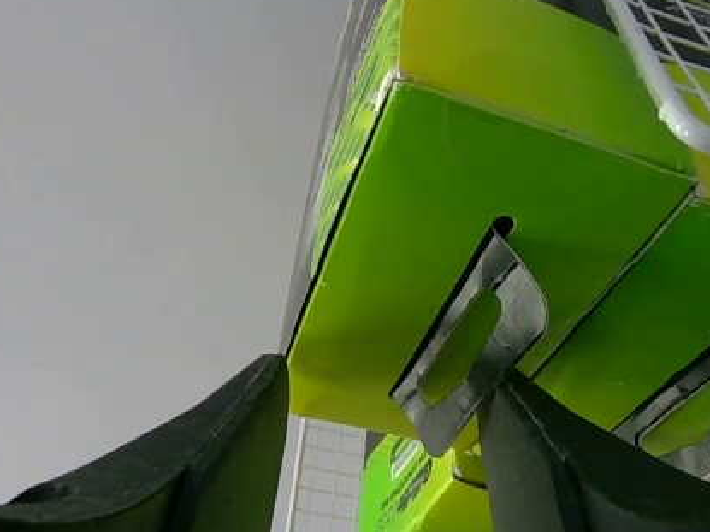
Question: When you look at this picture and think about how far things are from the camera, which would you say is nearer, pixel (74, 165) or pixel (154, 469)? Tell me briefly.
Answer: That's pixel (154, 469).

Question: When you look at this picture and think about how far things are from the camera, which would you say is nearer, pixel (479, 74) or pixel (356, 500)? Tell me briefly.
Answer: That's pixel (479, 74).

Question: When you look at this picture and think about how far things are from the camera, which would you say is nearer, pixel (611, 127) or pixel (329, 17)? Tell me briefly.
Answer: That's pixel (611, 127).

